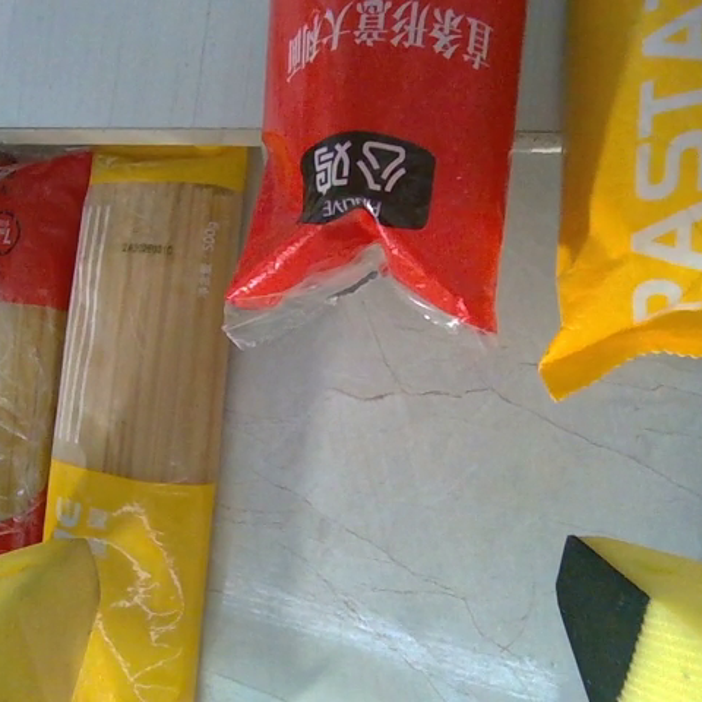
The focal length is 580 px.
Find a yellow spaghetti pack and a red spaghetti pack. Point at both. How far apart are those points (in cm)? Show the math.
Yellow spaghetti pack: at (674, 259), depth ≈ 12.3 cm
Red spaghetti pack: at (389, 108), depth ≈ 13.8 cm
Offset across the image ≈ 7.1 cm
Depth offset = 13.8 - 12.3 = 1.5 cm
Distance = √(offset across the image² + depth offset²) = √(7.1² + 1.5²) = 7.3 cm
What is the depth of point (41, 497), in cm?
27.1
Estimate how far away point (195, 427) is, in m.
0.25
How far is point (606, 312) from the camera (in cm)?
13.2
